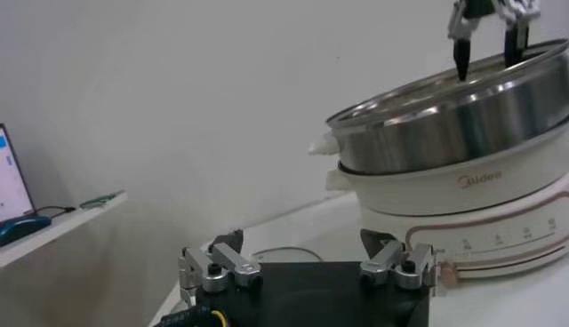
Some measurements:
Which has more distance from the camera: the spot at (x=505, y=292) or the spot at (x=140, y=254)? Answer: spot at (x=140, y=254)
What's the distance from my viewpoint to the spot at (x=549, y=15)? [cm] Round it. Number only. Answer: 65
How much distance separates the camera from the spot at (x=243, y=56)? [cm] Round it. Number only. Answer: 71
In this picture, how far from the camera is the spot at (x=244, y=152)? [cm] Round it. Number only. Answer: 76
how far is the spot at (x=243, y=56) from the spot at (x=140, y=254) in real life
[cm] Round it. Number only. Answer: 63
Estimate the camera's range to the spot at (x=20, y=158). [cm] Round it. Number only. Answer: 81
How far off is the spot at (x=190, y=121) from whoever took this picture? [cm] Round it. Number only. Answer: 75
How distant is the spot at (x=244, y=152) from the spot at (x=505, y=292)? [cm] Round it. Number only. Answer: 59
